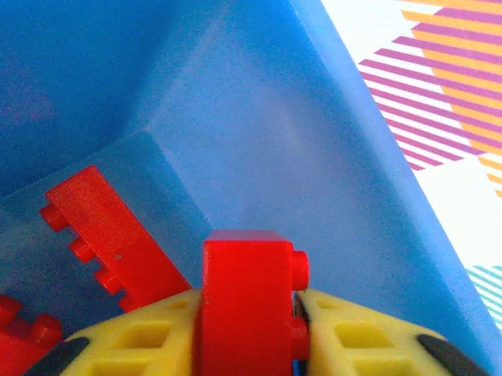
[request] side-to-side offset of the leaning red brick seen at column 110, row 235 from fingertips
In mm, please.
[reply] My estimate is 52 mm left.
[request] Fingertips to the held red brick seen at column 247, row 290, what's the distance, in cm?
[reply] That's about 2.7 cm.
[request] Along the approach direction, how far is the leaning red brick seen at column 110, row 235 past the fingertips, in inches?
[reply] 1.0 in from the fingertips.
